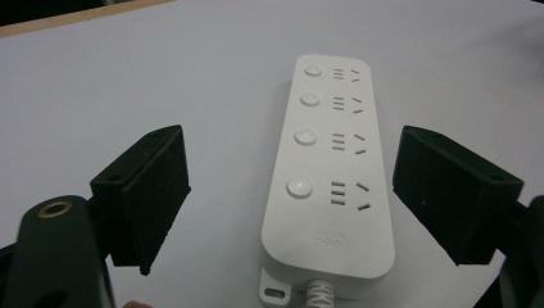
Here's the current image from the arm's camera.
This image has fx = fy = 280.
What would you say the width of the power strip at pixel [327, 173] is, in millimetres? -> 67 millimetres
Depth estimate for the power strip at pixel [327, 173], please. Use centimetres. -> 16.9 centimetres
